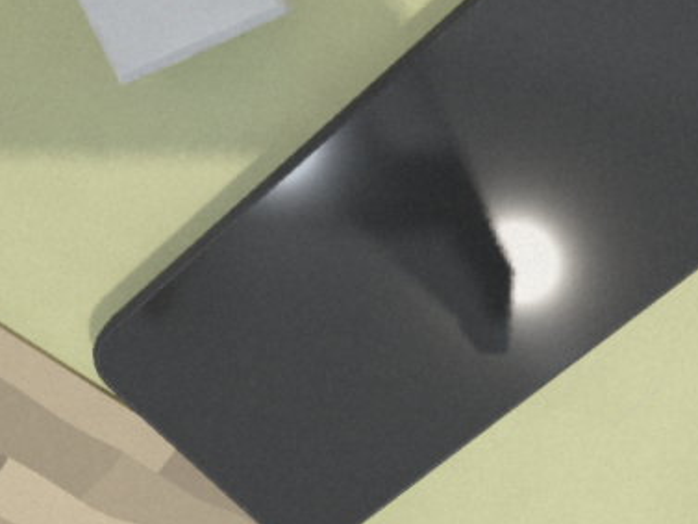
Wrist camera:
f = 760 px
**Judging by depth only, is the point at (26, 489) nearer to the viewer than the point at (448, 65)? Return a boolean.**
False

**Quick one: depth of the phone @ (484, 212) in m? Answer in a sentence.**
I'd say 0.159 m.

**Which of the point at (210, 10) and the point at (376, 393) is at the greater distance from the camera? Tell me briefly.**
The point at (376, 393).

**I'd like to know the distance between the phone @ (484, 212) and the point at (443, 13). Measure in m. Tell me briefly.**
0.042 m or so.

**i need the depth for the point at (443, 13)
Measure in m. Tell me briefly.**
About 0.156 m from the camera.

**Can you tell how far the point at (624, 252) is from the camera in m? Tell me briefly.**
0.163 m from the camera.

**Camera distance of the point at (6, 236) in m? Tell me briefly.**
Close to 0.169 m.

